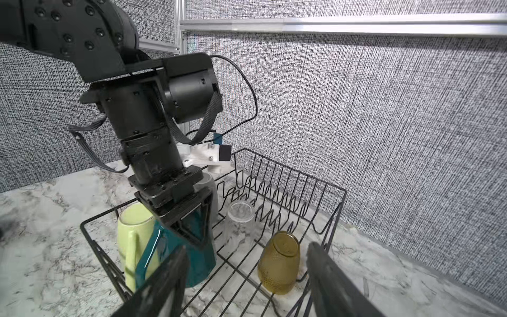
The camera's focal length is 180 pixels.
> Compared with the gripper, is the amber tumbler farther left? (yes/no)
No
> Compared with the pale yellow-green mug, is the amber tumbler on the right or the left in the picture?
right
